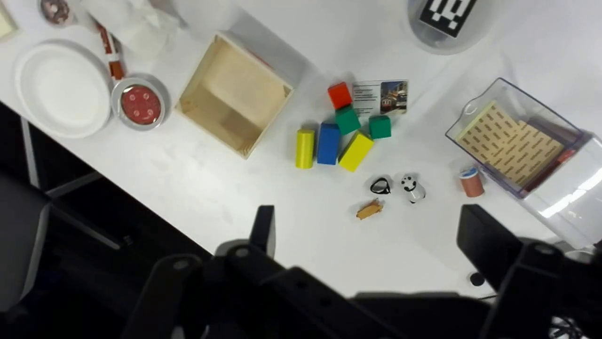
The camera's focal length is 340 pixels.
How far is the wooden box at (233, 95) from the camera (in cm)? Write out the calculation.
Actual span ≈ 13.8 cm
Opposite edges: (196, 69), (271, 122)
Span in the image = sqrt((271 - 196)^2 + (122 - 69)^2) = 92 px
Depth = focal length * actual span / span in the image = 340 * 13.8 / 92 = 51.0 cm
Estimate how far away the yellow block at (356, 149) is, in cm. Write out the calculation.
Actual span ≈ 6.2 cm
Opposite edges: (344, 168), (366, 135)
Span in the image = sqrt((366 - 344)^2 + (168 - 135)^2) = 40 px
Depth = focal length * actual span / span in the image = 340 * 6.2 / 40 = 52.7 cm
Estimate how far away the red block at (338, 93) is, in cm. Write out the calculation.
Actual span ≈ 3.6 cm
Opposite edges: (335, 83), (344, 106)
Span in the image = sqrt((344 - 335)^2 + (106 - 83)^2) = 25 px
Depth = focal length * actual span / span in the image = 340 * 3.6 / 25 = 49.0 cm
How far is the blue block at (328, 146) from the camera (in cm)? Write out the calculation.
Actual span ≈ 6.4 cm
Opposite edges: (326, 164), (331, 123)
Span in the image = sqrt((331 - 326)^2 + (164 - 123)^2) = 41 px
Depth = focal length * actual span / span in the image = 340 * 6.4 / 41 = 53.1 cm
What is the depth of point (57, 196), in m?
1.319
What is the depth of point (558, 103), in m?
0.528
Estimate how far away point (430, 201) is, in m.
0.598
